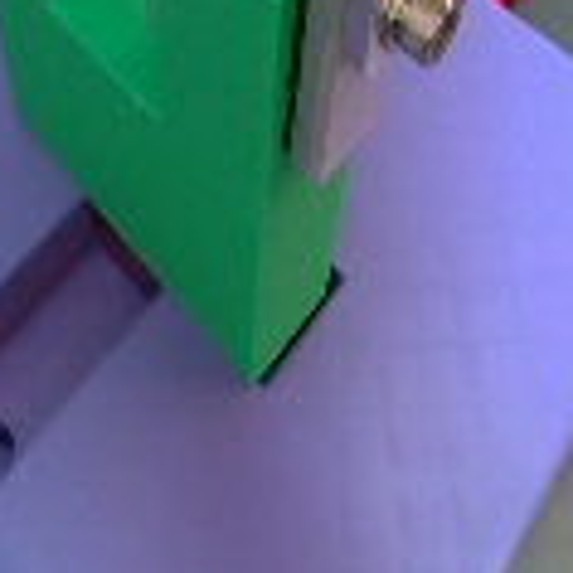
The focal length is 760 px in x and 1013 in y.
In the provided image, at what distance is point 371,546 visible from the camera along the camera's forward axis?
18.5cm

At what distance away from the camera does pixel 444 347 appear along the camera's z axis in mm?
206

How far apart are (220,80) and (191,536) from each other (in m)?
0.087

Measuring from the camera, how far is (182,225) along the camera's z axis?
0.576 ft

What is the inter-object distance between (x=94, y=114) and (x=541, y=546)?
0.542ft

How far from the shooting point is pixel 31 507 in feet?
0.596

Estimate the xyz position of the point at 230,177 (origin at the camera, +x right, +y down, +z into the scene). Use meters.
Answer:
(-0.011, -0.016, 0.149)

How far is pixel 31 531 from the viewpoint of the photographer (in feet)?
0.589

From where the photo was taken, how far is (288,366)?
0.661ft

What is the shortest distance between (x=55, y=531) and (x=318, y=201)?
0.281ft

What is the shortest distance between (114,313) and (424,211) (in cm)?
9.4

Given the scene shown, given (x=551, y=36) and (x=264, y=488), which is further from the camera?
(x=551, y=36)

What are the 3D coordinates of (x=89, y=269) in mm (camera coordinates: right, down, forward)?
(-61, -4, 232)

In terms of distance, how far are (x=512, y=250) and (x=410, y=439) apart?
0.054m

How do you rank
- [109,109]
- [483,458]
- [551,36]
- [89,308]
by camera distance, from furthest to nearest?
[551,36], [89,308], [483,458], [109,109]

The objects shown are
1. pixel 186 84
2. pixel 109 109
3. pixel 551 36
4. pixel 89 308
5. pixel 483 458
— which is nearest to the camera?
pixel 186 84

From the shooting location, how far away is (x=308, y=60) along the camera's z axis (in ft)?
0.403

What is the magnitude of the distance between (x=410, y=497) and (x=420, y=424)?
0.015 metres

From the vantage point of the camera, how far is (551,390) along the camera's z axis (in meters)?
0.203

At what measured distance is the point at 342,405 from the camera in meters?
0.198

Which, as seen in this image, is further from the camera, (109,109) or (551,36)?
(551,36)

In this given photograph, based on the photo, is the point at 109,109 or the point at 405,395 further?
the point at 405,395

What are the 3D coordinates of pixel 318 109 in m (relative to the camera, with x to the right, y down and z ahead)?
(0.005, -0.022, 0.127)
